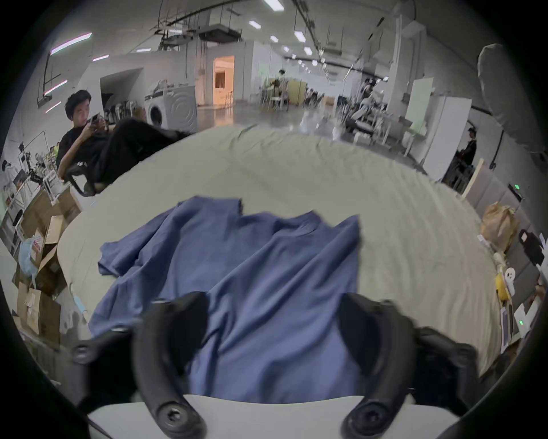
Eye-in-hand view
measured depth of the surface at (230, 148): 66.2 cm
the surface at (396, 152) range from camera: 287.8 cm
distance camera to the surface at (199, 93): 488.0 cm
